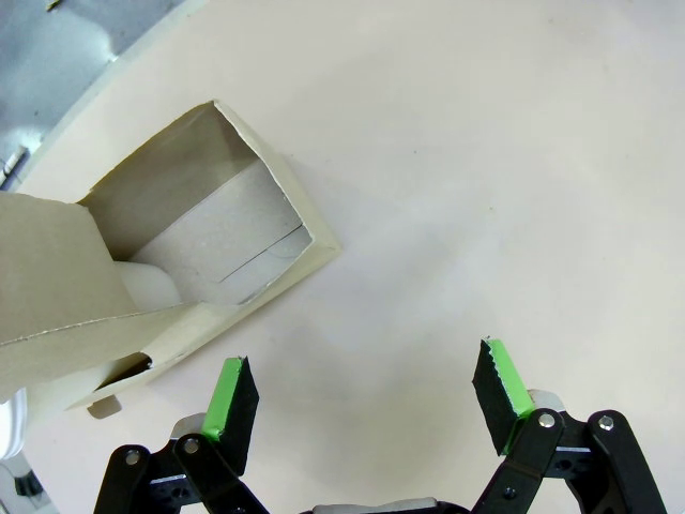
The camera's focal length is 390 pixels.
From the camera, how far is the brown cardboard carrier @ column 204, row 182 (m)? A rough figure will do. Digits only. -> 0.24
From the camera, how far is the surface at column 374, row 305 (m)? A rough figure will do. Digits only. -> 0.24
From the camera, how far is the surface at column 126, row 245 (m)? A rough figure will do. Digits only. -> 0.25
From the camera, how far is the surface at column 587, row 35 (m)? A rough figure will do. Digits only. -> 0.23
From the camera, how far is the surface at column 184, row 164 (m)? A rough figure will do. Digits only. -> 0.21
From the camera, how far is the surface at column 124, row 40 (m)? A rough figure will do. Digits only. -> 1.40
